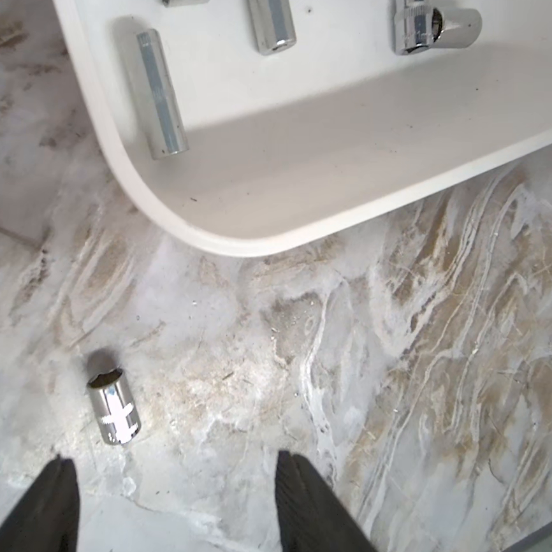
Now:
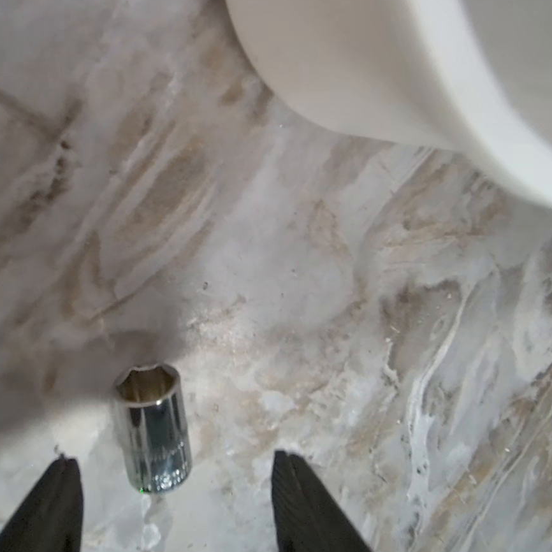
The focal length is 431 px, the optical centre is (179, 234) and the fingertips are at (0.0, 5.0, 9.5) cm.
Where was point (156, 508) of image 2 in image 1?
[129, 466]
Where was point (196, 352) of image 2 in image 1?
[138, 359]
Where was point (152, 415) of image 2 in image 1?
[111, 391]
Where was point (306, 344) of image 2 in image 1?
[213, 347]
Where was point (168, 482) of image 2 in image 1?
[128, 436]
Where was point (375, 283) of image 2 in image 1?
[253, 301]
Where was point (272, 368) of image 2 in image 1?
[192, 364]
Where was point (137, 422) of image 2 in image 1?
[104, 399]
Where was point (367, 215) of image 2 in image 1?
[237, 260]
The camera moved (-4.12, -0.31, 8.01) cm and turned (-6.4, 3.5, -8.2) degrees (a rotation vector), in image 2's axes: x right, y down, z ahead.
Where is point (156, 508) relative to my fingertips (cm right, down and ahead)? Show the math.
In image 1: (129, 466)
Lens distortion: small
With the camera's turn undone = (129, 466) rotated by (6.4, -3.5, 8.2) degrees = (77, 399)
Shift in y = 399 - 508 = -109 px
Pixels from centre = 399 - 234 = 165 px
Depth = (focal length * move down - pixels from centre * move ahead) / shift = (431 * (-0.31) - 165 * 8.01) / (-109) = (-133.61 - 1321.65) / (-109) = -1455.26 / (-109) = 13.4 cm
Right of the camera: about -0.7 cm
Down from the camera: about 8.0 cm
Offset = (right, down, depth) - fingertips = (-0.7, 8.0, 13.4) - (0.0, 5.0, 9.5) = (-0.7, 3.0, 3.9) cm
Between the fingers? no
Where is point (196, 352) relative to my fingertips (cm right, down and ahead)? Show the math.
In image 1: (138, 359)
Lens distortion: small
With the camera's turn undone = (138, 359) rotated by (6.4, -3.5, 8.2) degrees = (99, 300)
Shift in x = 99 - 196 = -97 px
Pixels from centre = 99 - 179 = -80 px
Depth = (focal length * move right - pixels from centre * move ahead) / shift = (431 * (-4.12) - (-80) * 8.01) / (-97) = (-1775.72 - (-640.8)) / (-97) = -1134.92 / (-97) = 11.7 cm
Right of the camera: about 0.4 cm
Down from the camera: about 3.0 cm
Offset = (right, down, depth) - fingertips = (0.4, 3.0, 11.7) - (0.0, 5.0, 9.5) = (0.4, -2.0, 2.2) cm
Between the fingers? no
